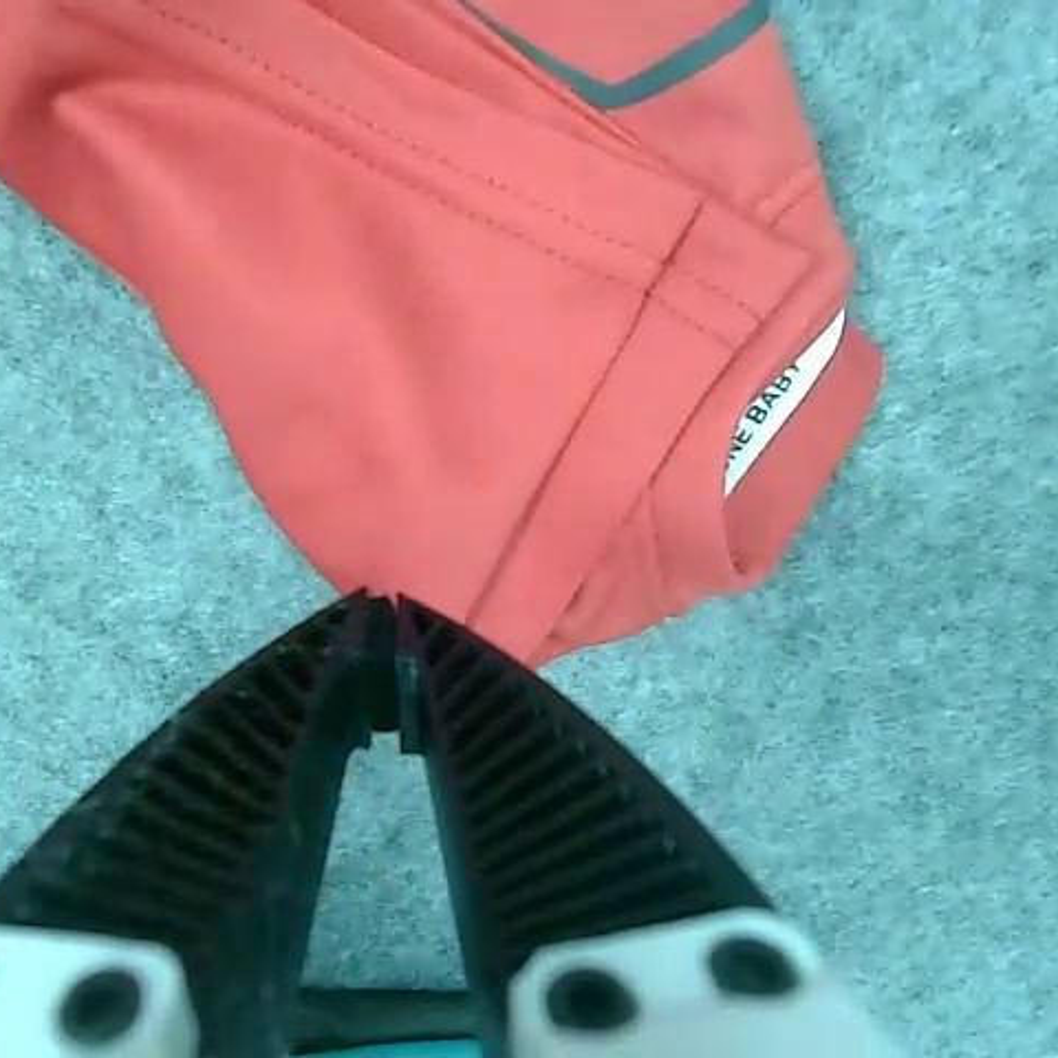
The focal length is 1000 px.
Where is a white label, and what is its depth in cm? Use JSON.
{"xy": [781, 400], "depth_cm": 18.8}
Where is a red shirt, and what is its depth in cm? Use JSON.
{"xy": [452, 289], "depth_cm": 18.2}
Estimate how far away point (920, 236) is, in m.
0.183
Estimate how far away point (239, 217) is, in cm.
17.8
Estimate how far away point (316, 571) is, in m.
0.207
